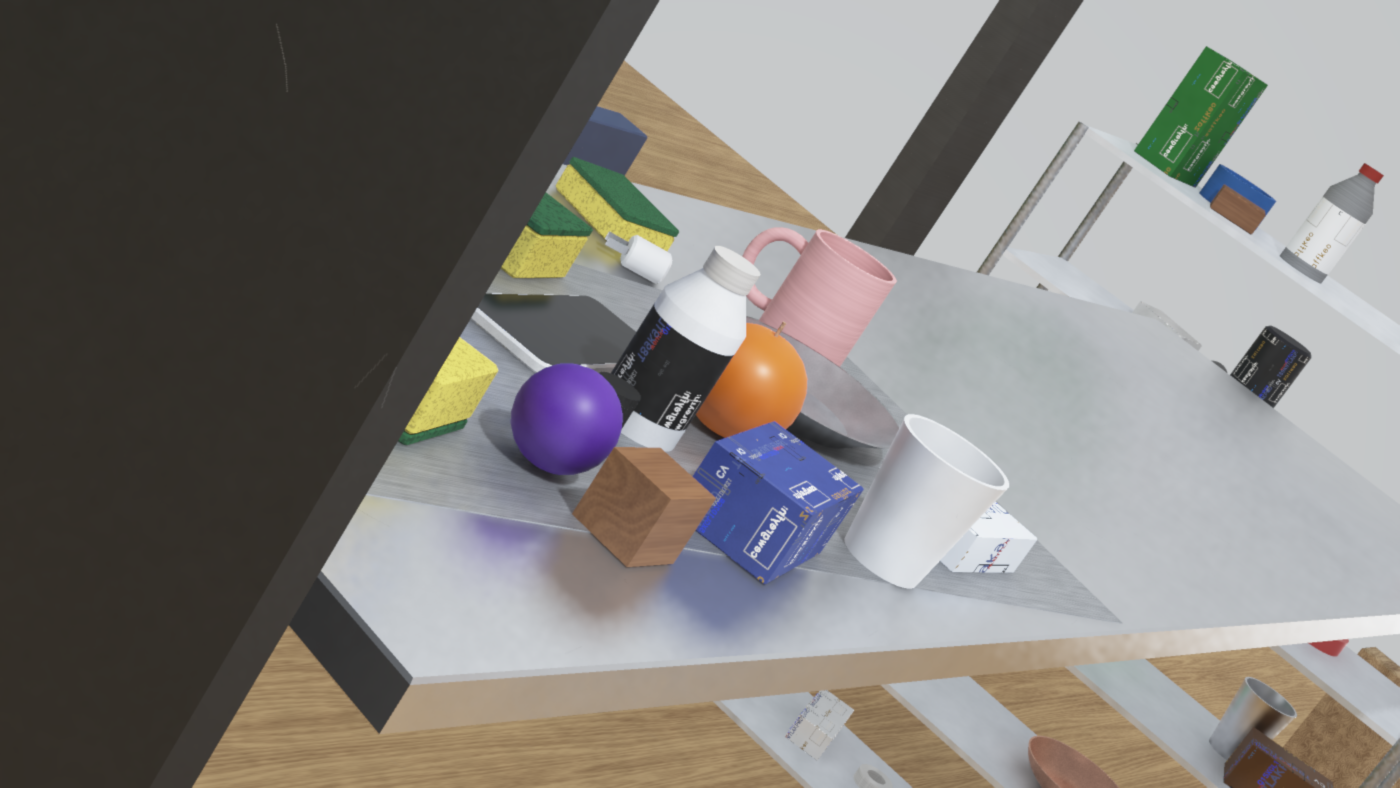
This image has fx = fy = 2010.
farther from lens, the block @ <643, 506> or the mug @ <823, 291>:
The mug.
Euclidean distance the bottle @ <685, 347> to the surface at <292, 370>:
19 inches.
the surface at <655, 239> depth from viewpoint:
58 inches.
